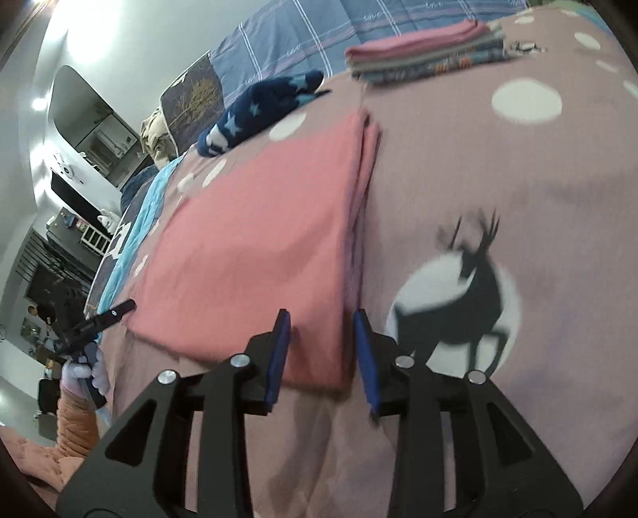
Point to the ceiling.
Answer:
(85,24)

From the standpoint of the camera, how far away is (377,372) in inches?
2.93

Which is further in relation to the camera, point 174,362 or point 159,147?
point 159,147

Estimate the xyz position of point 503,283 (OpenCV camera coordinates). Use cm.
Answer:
(8.7, 1.5, 9.1)

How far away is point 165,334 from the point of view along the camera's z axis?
206 millimetres

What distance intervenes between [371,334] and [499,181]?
0.117 meters

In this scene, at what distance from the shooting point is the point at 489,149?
0.414 ft

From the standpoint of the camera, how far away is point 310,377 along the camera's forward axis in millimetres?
116

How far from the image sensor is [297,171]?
23.3cm

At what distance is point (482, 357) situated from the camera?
82 millimetres

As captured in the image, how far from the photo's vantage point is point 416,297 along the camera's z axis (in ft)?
0.384

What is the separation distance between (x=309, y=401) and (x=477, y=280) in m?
0.106

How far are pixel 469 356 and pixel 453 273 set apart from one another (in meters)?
0.043

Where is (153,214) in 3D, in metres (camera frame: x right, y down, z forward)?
(-0.564, -0.128, 0.687)

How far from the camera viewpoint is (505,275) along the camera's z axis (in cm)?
9.2

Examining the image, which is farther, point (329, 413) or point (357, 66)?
point (357, 66)

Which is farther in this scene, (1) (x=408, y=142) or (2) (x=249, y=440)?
(1) (x=408, y=142)

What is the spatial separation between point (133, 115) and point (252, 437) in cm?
217.5
